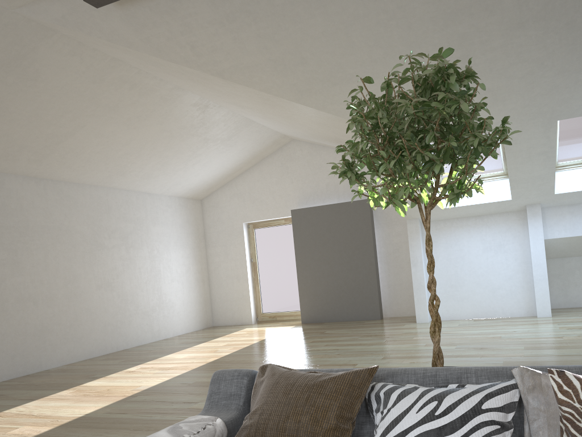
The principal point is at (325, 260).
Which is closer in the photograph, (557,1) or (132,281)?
(557,1)

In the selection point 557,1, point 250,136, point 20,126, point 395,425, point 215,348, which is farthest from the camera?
point 250,136

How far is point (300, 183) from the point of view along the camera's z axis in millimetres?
10160

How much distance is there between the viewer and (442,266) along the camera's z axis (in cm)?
833

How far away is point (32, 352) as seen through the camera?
276 inches

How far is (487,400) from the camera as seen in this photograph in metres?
1.64

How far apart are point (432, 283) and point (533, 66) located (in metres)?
3.65

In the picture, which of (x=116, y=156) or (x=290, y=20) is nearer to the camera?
(x=290, y=20)

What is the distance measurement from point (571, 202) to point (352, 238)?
3.73 meters

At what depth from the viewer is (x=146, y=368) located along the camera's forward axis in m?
6.51

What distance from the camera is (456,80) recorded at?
2014 mm

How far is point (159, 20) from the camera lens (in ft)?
15.2

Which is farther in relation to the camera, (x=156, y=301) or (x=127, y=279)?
(x=156, y=301)

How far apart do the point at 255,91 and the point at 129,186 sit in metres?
4.30

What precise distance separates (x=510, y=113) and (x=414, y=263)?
10.6 ft

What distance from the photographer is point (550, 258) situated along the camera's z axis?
847cm

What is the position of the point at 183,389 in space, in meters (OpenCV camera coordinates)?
(-1.44, 1.30, 5.08)

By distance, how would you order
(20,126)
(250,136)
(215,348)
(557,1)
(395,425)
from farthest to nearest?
(250,136) → (215,348) → (20,126) → (557,1) → (395,425)

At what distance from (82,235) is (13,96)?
280cm

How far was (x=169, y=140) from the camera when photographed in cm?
804

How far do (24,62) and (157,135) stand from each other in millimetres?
2548

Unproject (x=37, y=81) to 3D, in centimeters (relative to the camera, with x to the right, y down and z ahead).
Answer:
(-318, -197, 555)

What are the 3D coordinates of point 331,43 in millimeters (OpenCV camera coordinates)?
(49, -2056, 4788)
